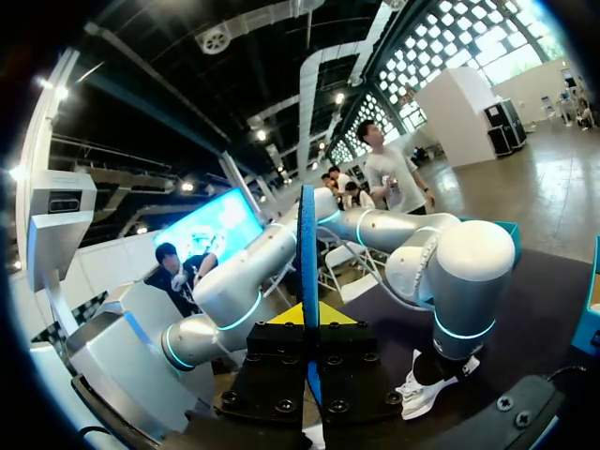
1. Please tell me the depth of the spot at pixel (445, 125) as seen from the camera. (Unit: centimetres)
409.7 centimetres
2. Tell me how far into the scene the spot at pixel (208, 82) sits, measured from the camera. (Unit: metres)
2.884 metres
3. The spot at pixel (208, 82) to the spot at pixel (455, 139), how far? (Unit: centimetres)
638.8 centimetres
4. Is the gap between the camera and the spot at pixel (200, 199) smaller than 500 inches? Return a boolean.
true
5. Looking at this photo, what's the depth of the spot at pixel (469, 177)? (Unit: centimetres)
342.2 centimetres
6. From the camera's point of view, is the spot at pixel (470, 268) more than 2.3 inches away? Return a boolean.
true
